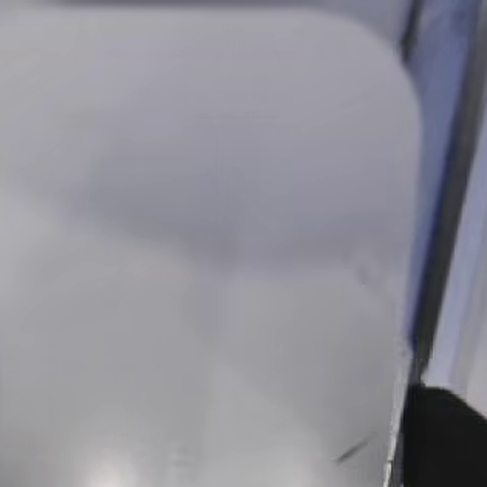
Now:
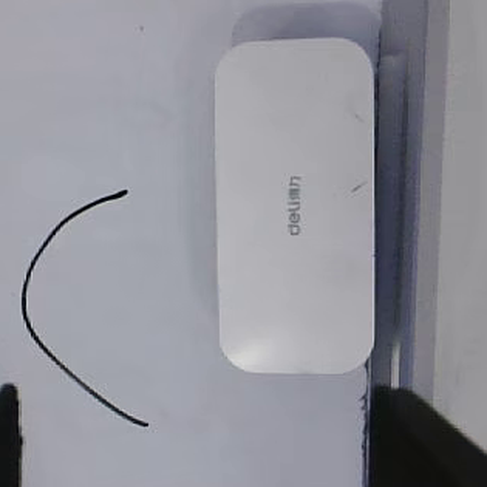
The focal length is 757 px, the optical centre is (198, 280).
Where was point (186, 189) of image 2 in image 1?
out of view
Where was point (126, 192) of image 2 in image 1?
out of view
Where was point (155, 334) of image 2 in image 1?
out of view
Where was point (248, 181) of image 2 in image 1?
[56, 434]
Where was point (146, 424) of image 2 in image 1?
out of view
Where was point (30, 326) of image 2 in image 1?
out of view
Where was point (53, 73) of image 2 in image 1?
out of view
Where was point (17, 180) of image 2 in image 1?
out of view
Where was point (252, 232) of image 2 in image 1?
out of view
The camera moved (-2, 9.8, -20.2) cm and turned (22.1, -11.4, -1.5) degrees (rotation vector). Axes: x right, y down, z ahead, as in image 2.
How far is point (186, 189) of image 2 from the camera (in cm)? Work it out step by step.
Same point in image 1: out of view, so can't triangulate
Depth ≈ 32.7 cm
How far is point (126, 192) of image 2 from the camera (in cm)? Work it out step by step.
Same point in image 1: out of view, so can't triangulate
Depth ≈ 33.1 cm
